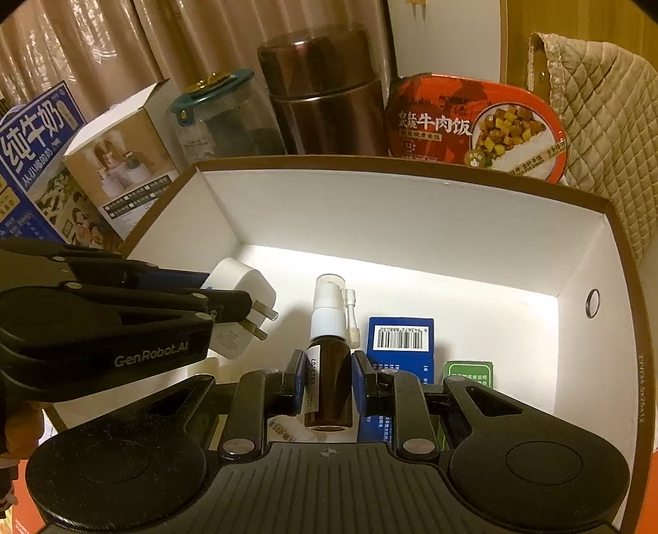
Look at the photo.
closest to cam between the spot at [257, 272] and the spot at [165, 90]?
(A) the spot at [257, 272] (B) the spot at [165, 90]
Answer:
(A) the spot at [257, 272]
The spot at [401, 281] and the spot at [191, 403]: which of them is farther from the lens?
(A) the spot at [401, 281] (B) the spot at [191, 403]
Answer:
(A) the spot at [401, 281]
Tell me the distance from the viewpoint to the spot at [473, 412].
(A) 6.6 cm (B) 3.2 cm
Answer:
(A) 6.6 cm
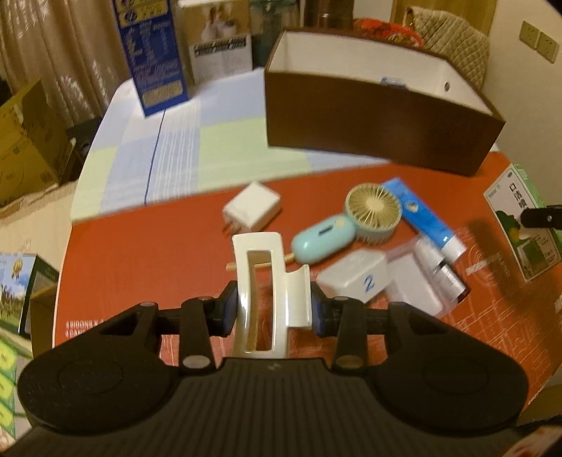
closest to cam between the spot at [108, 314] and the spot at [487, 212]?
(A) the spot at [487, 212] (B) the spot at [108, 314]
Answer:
(B) the spot at [108, 314]
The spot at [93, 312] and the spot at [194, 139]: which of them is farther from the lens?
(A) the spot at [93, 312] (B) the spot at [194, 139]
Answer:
(B) the spot at [194, 139]
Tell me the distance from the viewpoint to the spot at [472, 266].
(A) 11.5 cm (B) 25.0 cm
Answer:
(B) 25.0 cm
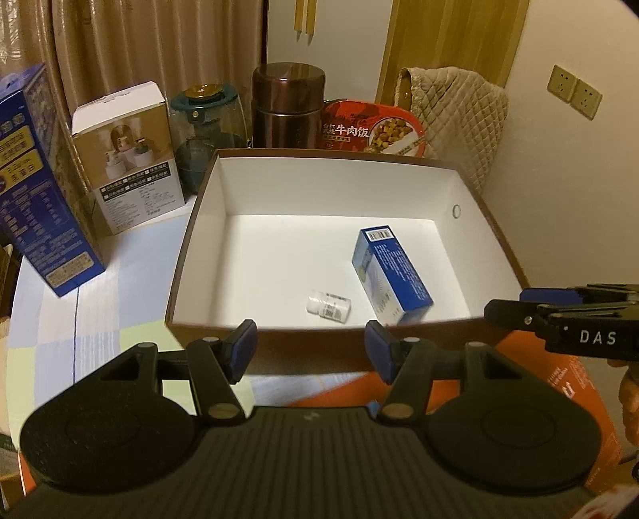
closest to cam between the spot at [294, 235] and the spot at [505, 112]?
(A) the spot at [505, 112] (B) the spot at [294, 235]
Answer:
(B) the spot at [294, 235]
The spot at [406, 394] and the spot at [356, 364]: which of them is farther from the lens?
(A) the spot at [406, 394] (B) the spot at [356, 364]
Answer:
(B) the spot at [356, 364]
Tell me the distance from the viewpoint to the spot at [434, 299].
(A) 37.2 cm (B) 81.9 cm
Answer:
(A) 37.2 cm
